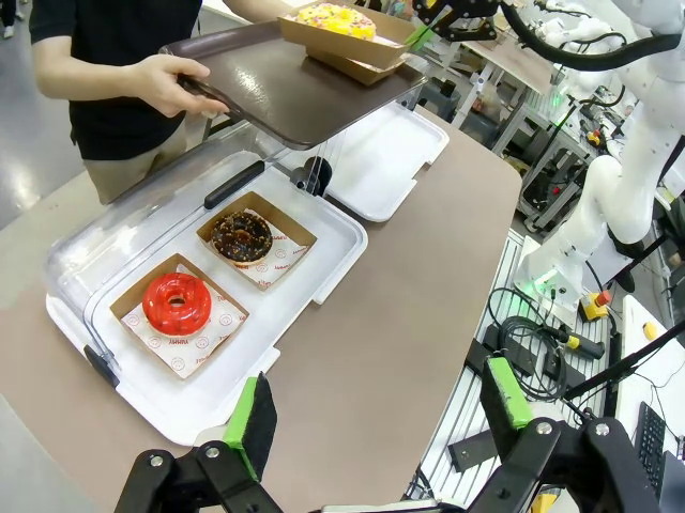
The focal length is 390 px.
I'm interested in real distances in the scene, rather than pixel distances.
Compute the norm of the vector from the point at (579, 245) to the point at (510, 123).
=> approx. 1.534 m
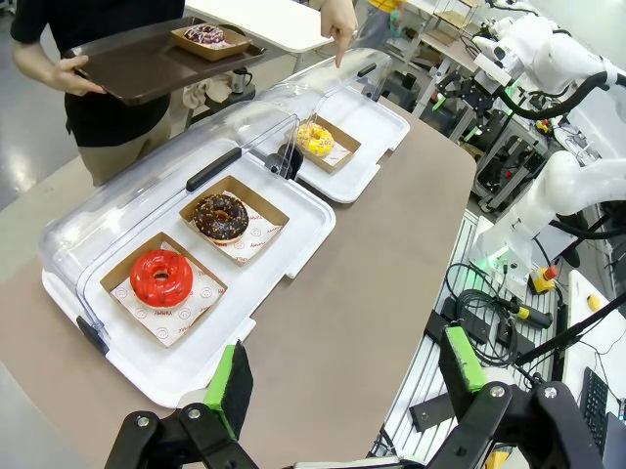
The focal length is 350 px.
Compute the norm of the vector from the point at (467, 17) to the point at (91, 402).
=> approx. 3.094 m
